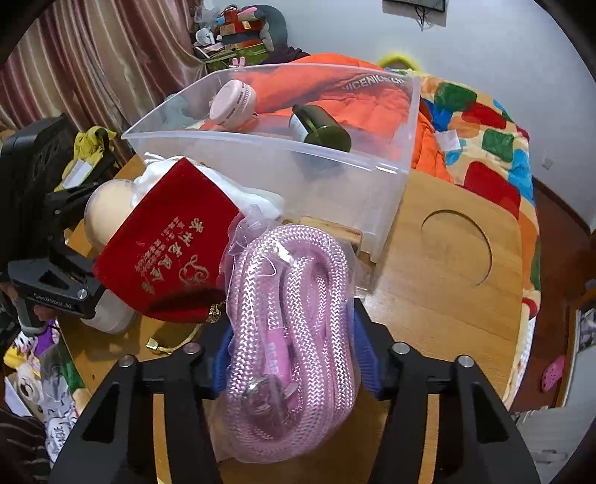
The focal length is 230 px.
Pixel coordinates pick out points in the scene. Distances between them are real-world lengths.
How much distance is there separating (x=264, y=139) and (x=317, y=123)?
0.075m

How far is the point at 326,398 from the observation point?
0.236ft

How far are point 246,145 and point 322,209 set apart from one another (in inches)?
2.19

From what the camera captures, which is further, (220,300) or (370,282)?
(370,282)

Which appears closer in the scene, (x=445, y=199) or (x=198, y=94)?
(x=445, y=199)

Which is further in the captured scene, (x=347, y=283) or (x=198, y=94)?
(x=198, y=94)

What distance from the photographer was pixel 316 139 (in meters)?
0.160

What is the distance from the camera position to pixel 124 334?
13.9 cm

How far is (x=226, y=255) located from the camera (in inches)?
4.15

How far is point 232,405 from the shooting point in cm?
6.9

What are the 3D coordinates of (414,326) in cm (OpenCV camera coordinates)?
(7.4, 4.9, 12.2)

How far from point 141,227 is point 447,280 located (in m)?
0.185

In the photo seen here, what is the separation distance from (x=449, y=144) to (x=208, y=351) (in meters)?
0.419

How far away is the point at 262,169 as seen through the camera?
4.90 inches

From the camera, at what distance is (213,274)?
104 millimetres

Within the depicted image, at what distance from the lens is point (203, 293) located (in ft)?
0.342

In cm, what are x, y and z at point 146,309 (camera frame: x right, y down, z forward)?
(-7.4, 3.1, 9.6)
